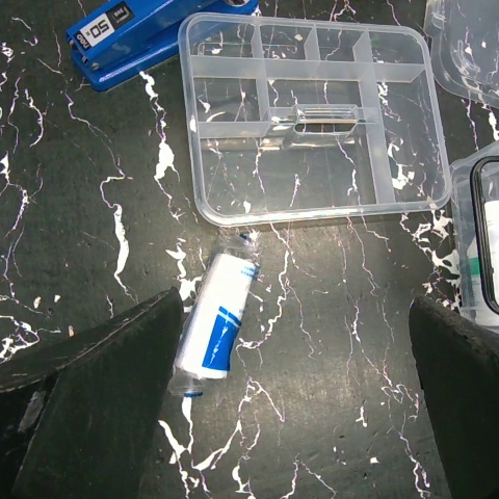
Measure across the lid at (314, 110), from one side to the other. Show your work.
Actual size ≈ 16.0 cm
Edges: (307, 20), (323, 217)
Apparent size = √((323 - 307)² + (217 - 20)²) = 198 px
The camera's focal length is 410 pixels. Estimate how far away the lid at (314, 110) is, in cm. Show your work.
Distance from the camera = focal length × actual size / apparent size = 410 × 16.0 / 198 = 33.1 cm
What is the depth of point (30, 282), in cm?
26.3
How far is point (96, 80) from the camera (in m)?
0.280
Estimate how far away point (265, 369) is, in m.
0.298
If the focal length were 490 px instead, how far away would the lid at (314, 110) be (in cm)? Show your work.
Distance from the camera = focal length × actual size / apparent size = 490 × 16.0 / 198 = 39.6 cm
